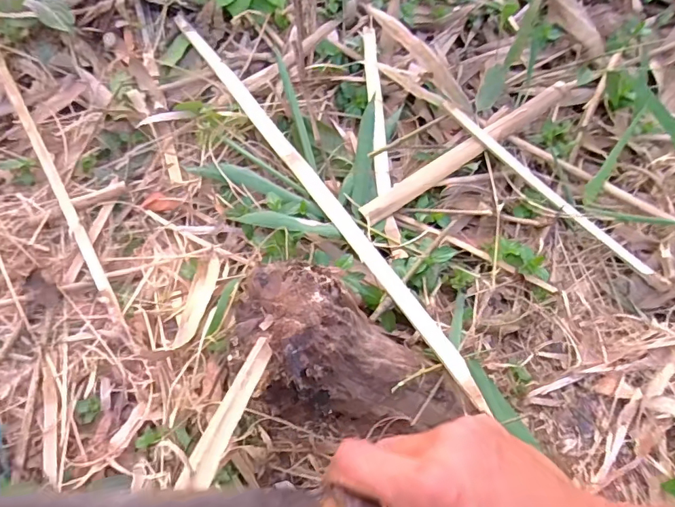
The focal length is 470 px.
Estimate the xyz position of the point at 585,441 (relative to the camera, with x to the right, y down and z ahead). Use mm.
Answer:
(322, 244, 616)

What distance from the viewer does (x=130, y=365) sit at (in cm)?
62.4

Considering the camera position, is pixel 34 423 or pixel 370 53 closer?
pixel 34 423

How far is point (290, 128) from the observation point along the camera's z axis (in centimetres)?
81.2

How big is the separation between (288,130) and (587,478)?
0.666 meters

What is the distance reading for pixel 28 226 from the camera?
0.749 meters

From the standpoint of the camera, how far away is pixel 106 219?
75.1cm

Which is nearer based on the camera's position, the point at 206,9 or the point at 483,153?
the point at 483,153

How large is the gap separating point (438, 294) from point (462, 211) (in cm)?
14.0

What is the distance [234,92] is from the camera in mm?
824

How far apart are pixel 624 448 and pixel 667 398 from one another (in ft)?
0.287

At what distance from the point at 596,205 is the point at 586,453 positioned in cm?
36.1

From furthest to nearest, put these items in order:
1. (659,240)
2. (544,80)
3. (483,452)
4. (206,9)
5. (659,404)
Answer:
(206,9) → (544,80) → (659,240) → (659,404) → (483,452)

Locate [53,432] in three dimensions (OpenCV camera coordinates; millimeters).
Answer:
(-366, 231, 612)

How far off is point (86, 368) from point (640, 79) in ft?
3.146

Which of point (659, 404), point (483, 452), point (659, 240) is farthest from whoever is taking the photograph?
point (659, 240)

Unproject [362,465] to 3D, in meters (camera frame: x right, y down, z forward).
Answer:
(0.011, 0.096, 0.213)

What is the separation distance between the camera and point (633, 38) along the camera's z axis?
35.36 inches

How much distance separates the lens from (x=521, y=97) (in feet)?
2.767

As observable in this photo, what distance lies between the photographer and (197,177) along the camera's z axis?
78.0 centimetres

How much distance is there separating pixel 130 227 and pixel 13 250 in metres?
0.172

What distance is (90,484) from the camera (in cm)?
59.1

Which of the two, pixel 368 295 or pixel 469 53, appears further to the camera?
pixel 469 53
